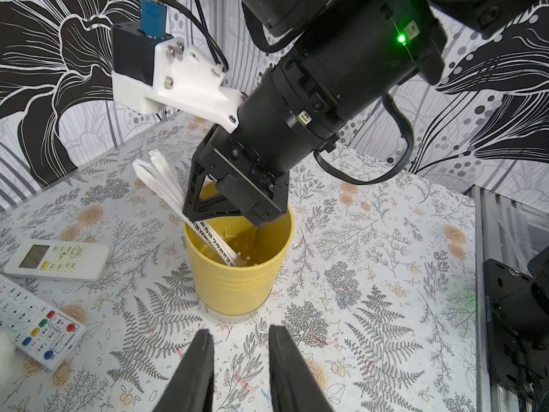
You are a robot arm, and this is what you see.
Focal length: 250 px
The left-right offset of the straws at (x=164, y=184) with respect to the end effector is 0.065 m left.
The straws at (x=164, y=184) lies ahead of the gripper tips, along the gripper axis, by 0.136 m.
